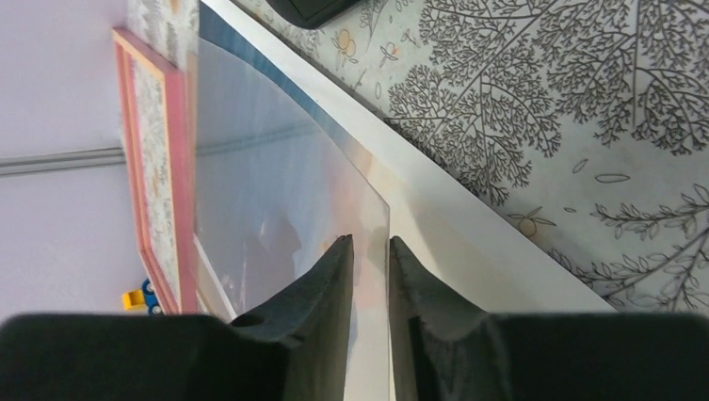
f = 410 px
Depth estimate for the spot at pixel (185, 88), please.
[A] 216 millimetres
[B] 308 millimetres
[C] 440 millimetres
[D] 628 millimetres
C
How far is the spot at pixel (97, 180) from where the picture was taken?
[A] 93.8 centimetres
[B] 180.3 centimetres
A
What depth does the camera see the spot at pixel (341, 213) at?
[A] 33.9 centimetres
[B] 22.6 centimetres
B
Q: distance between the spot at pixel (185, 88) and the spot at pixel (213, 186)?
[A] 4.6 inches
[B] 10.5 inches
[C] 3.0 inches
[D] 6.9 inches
A
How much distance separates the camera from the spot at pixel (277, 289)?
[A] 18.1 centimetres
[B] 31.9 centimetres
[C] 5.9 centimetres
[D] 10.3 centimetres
B
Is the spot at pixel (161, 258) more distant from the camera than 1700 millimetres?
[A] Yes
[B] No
B
